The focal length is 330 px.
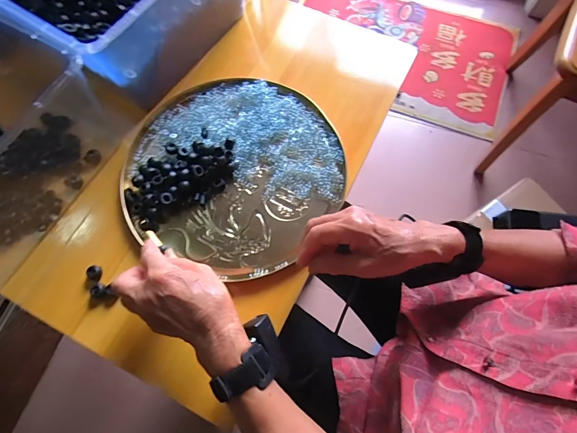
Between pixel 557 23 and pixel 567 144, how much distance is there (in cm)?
34.7

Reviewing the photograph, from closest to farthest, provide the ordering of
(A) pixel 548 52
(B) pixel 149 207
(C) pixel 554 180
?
(B) pixel 149 207 → (A) pixel 548 52 → (C) pixel 554 180

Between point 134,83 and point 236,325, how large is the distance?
0.343 m

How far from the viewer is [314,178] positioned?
44.8 centimetres

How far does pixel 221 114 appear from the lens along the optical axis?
48.5 centimetres

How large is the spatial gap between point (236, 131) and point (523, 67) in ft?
3.568

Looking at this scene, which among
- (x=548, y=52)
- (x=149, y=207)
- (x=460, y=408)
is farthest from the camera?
(x=548, y=52)

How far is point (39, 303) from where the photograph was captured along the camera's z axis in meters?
0.418

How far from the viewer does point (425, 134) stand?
3.500ft

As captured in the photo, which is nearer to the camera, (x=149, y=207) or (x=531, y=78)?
(x=149, y=207)

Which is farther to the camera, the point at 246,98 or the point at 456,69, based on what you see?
the point at 456,69

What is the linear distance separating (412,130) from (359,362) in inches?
32.97

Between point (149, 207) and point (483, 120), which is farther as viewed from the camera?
point (483, 120)

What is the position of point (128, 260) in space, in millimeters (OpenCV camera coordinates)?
(-203, 56, 430)

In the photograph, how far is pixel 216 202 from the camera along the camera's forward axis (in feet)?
1.453

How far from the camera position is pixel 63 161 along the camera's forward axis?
0.472m

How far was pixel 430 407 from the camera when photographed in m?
0.301

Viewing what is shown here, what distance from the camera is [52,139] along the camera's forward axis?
19.20 inches

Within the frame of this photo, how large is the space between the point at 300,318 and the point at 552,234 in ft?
1.074

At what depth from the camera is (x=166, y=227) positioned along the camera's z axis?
439mm

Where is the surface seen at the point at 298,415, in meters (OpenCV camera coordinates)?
(0.010, 0.186, 0.311)

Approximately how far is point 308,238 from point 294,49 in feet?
1.448

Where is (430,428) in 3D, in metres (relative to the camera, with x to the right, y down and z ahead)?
(0.124, 0.184, 0.284)
